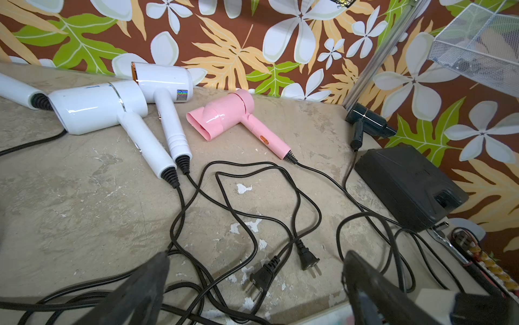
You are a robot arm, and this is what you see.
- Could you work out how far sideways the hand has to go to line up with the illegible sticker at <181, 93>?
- The sideways correction needed to align the end effector with the illegible sticker at <181, 93> is 0.171 meters left.
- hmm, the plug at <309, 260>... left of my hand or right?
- Horizontally, the plug at <309, 260> is offset from the gripper to the right.
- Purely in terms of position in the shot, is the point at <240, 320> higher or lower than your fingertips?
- The point at <240, 320> is lower in the shot.
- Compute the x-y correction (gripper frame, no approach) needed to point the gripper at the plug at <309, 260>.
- Aligning the claw with the plug at <309, 260> in the gripper's frame takes 0.078 meters right and 0.164 meters down.
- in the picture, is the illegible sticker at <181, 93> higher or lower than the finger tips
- The illegible sticker at <181, 93> is higher in the picture.
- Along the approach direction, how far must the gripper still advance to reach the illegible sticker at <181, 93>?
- For the fingertips to be even with the illegible sticker at <181, 93>, the arm must advance 0.363 meters.
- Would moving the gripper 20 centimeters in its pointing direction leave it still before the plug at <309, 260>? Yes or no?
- No.
